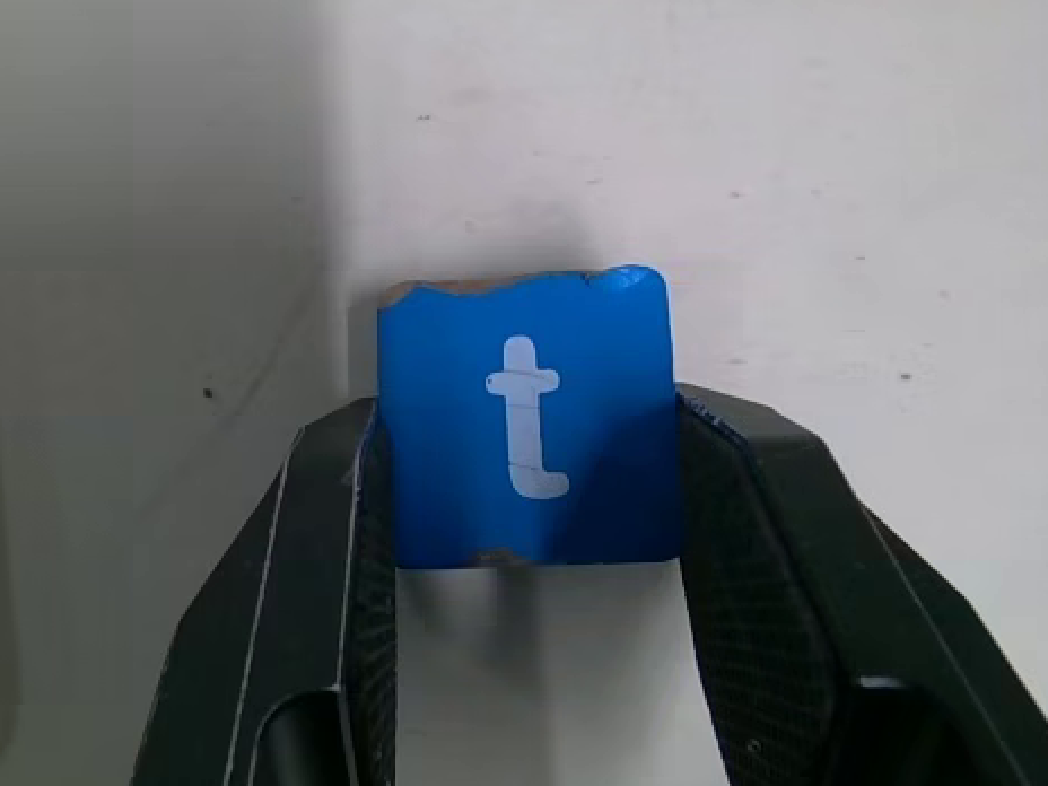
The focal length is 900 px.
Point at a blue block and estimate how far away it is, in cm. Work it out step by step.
Position in the image: (525, 391)
Edges: (519, 281), (538, 560)
Size in the image = sqrt((538 - 519)^2 + (560 - 281)^2) = 280 px
True size ≈ 3.1 cm
Depth = focal length * true size / size in the image = 900 * 3.1 / 280 = 10.0 cm
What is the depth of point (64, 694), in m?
0.103
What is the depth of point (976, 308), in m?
0.118
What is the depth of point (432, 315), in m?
0.101
